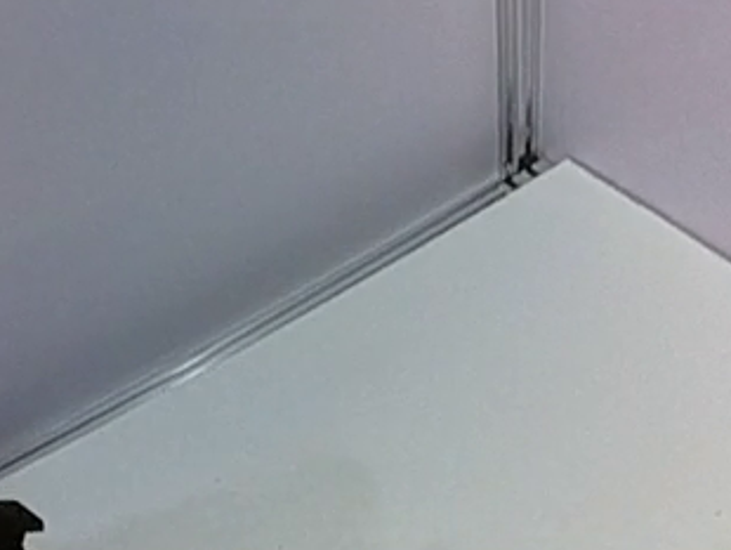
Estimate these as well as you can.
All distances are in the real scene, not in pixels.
measured distance pixel [477, 53] to pixel [69, 312] - 0.447 m.
greater camera distance (pixel [472, 468], pixel [477, 326]) - Pixel [477, 326].
estimated depth of pixel [69, 312] - 0.629 m.
pixel [477, 53] distance from viewpoint - 0.755 m.
distant one of pixel [277, 461], pixel [524, 60] - Pixel [524, 60].
